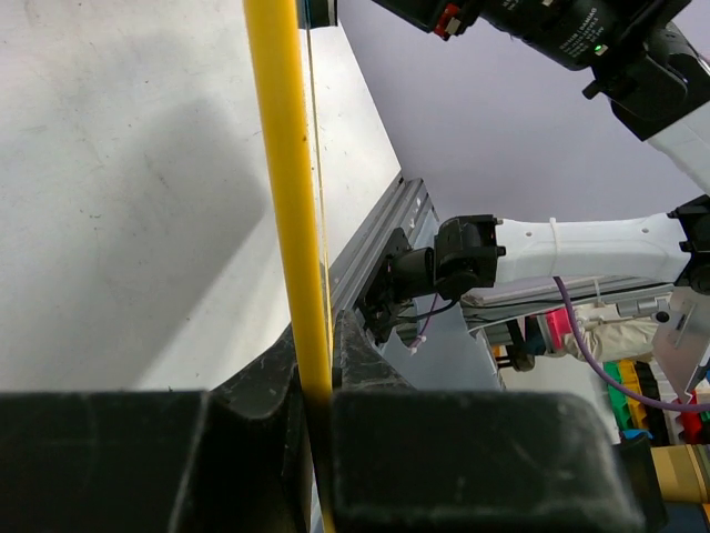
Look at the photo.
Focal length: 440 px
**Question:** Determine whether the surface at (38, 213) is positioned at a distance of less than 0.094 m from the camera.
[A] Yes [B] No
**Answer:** B

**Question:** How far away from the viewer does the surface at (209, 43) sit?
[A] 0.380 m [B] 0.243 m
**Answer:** A

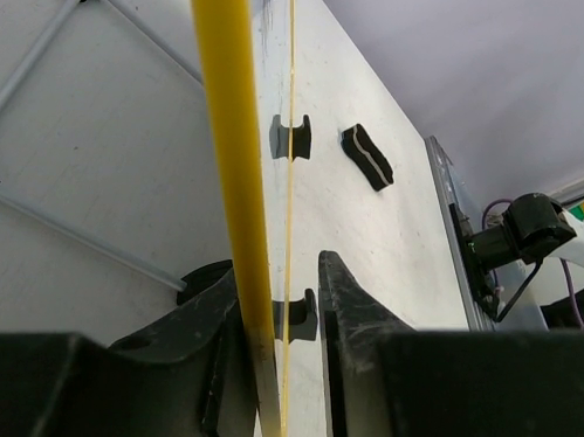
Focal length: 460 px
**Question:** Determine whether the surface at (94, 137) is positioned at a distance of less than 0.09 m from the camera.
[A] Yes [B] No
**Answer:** B

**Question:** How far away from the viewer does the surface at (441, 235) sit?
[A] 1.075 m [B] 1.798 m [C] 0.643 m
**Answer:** C

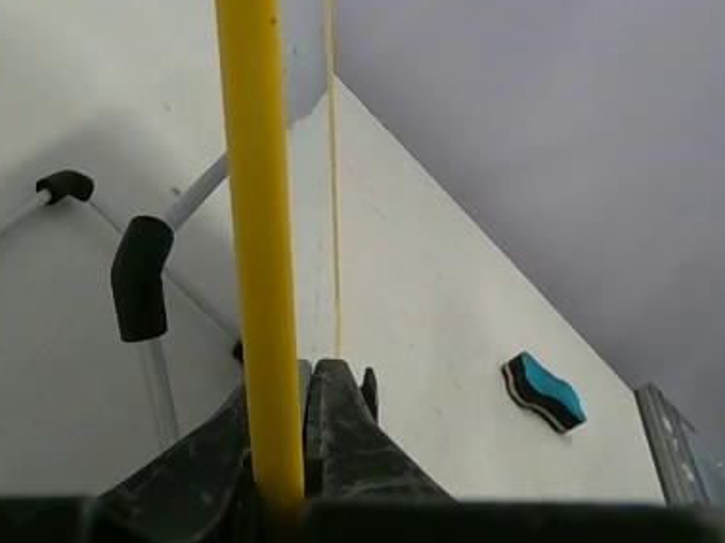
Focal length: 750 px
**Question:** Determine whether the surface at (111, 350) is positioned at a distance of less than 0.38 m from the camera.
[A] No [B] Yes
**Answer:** B

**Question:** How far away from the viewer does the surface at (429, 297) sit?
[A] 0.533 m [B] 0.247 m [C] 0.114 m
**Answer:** A

